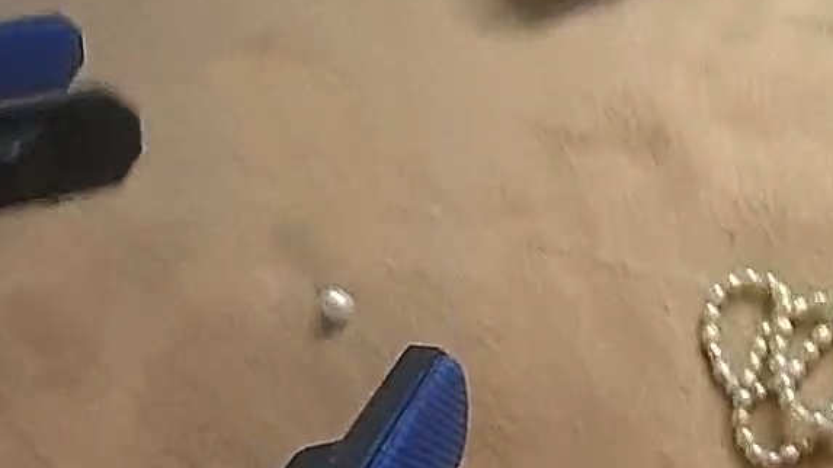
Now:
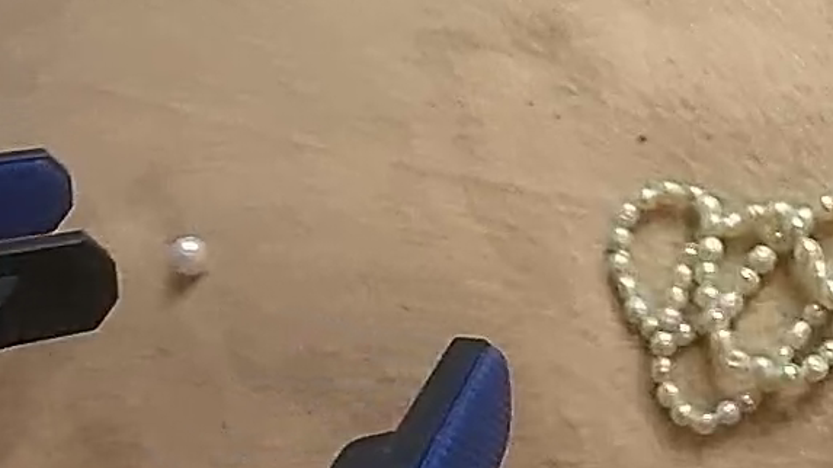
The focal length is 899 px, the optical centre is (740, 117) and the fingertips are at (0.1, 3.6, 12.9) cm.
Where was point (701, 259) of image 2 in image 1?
[774, 333]
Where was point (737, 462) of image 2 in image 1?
out of view
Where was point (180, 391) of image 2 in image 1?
[324, 418]
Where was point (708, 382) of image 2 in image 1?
[776, 430]
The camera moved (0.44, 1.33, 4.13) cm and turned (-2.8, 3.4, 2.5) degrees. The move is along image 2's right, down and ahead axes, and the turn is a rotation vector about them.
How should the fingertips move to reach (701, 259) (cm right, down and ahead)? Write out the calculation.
In image 1: (774, 333)
Lens distortion: small
With the camera's turn undone = (774, 333) rotated by (2.8, -3.4, -2.5) degrees = (729, 286)
Disparity in x = 729 - 701 = 28 px
Pixels from centre = 729 - 740 = -11 px
Depth = (focal length × move right - pixels from centre × move ahead) / disparity = (899 × 0.44 - (-11) × 4.13) / 28 = (395.56 - (-45.43)) / 28 = 440.99 / 28 = 15.7 cm
Right of the camera = (x - centre x) × depth / focal length = (701 - 740) × 15.7 / 899 = -0.7 cm
Down from the camera = (y - centre y) × depth / focal length = (259 - 117) × 15.7 / 899 = 2.5 cm
From the fingertips = (right, down, depth) - fingertips = (-0.7, 2.5, 15.7) - (0.1, 3.6, 12.9) = (-0.8, -1.1, 2.8) cm
Is that point where the fingertips would close? no
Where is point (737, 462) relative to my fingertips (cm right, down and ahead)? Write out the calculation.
In image 1: out of view, so can't triangulate
Depth ≈ 13.1 cm
Right of the camera ≈ 0.0 cm
Down from the camera ≈ 5.3 cm
From the fingertips = (right, down, depth) - fingertips = (0.0, 5.3, 13.1) - (0.1, 3.6, 12.9) = (-0.1, 1.7, 0.2) cm
Is that point where the fingertips would close? maybe
